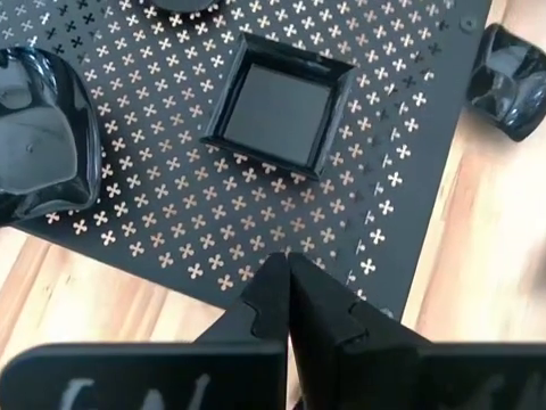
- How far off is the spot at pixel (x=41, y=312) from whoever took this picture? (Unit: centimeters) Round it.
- 30 centimeters
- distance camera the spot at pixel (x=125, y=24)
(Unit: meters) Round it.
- 0.21 meters
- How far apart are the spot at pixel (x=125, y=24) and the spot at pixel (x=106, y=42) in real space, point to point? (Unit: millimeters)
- 15 millimeters
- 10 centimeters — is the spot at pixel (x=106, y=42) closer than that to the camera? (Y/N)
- N
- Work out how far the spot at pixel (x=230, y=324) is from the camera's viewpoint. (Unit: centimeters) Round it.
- 6 centimeters
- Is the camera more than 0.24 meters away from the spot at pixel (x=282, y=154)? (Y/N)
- N
